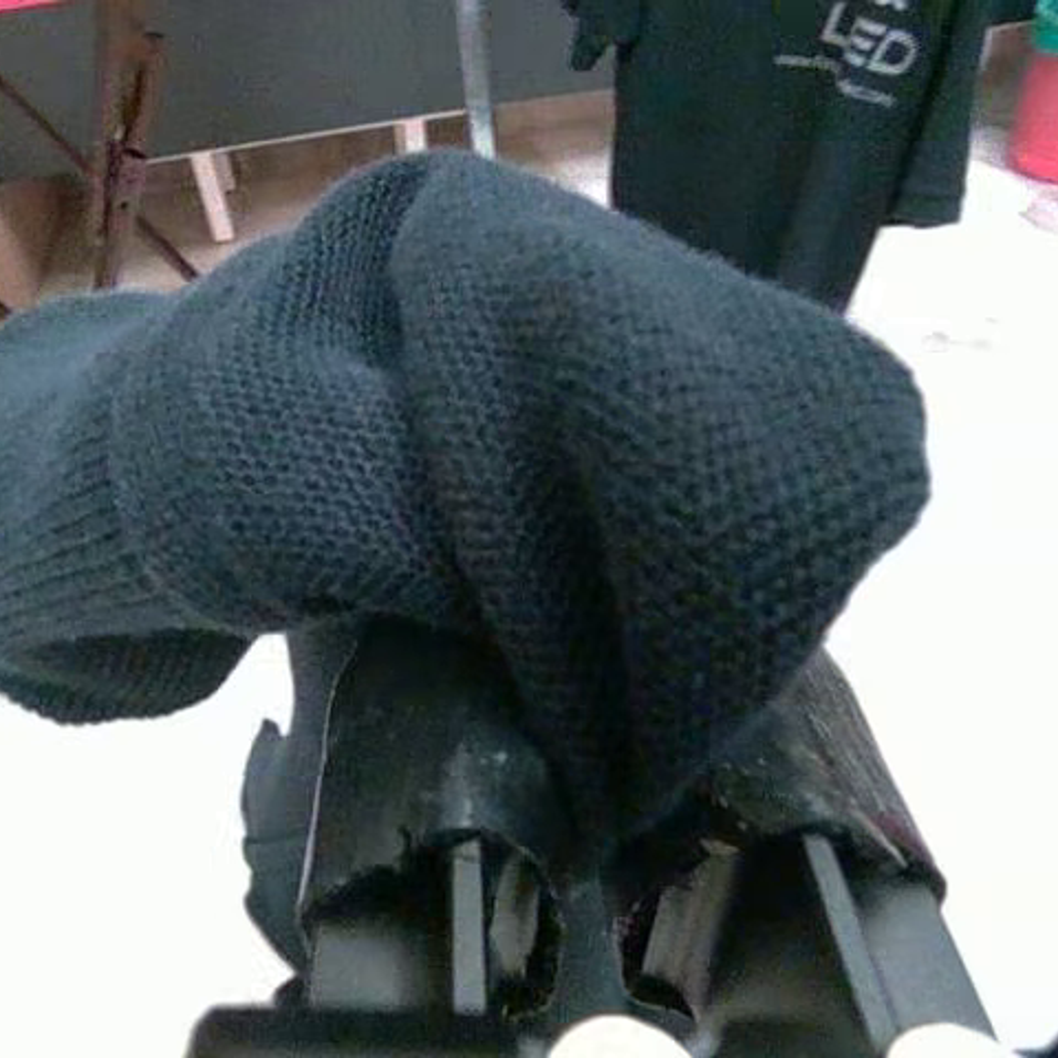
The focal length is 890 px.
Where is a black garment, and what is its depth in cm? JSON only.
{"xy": [860, 126], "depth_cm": 79.8}
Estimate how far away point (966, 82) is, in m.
0.756
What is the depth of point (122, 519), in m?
0.065
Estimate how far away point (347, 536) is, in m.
0.057
